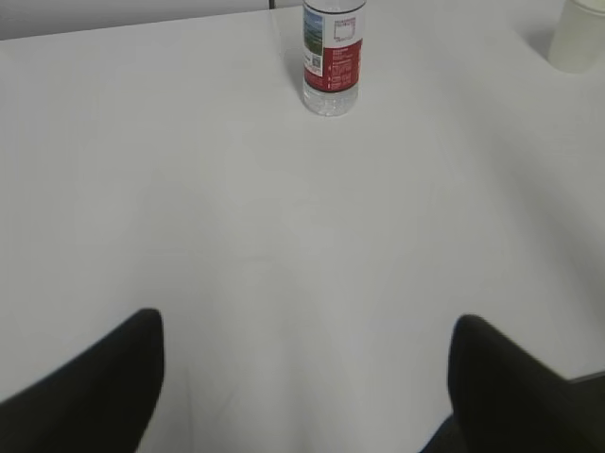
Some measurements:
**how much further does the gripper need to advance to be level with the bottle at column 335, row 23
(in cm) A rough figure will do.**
35 centimetres

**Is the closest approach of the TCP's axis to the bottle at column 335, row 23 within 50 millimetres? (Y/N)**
N

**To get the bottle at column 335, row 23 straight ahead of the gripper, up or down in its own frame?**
up

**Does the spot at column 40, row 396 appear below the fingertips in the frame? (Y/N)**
Y

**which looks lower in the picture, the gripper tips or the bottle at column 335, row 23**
the gripper tips

